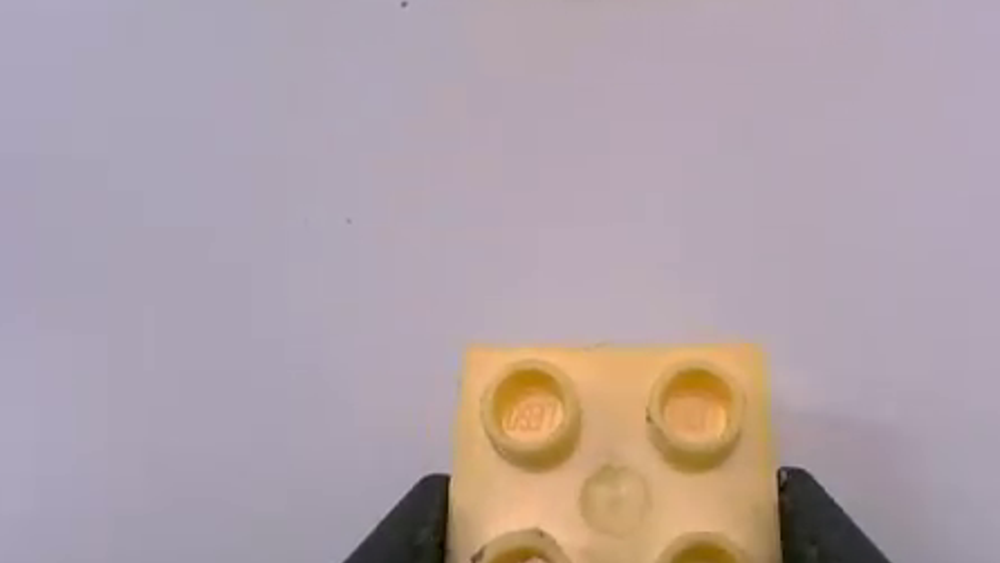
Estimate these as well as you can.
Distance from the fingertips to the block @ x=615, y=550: 1.3 cm.
